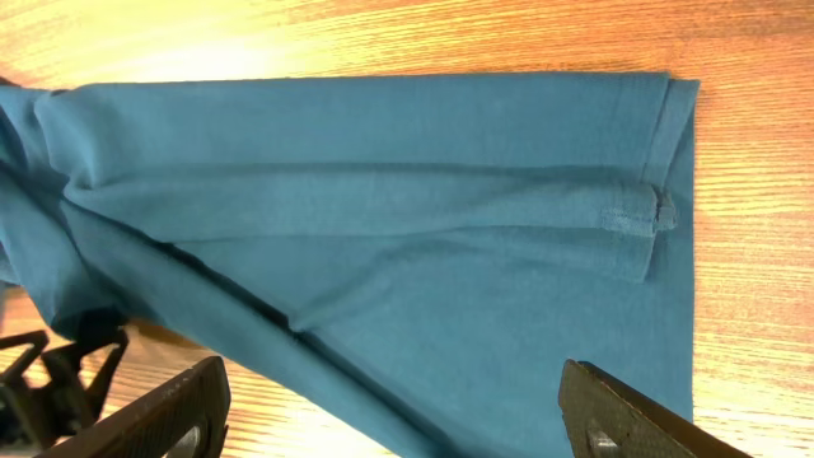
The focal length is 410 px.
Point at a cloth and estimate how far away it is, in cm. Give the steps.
Pixel: (420, 216)
Endpoints: (349, 78), (349, 423)
Apparent size = 423 − 78 = 345 px
Real size ≈ 26.2 cm
Distance = focal length × real size / apparent size = 410 × 26.2 / 345 = 31.1 cm
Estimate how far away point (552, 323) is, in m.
0.28
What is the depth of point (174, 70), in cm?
34.4
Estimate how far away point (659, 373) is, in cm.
25.9
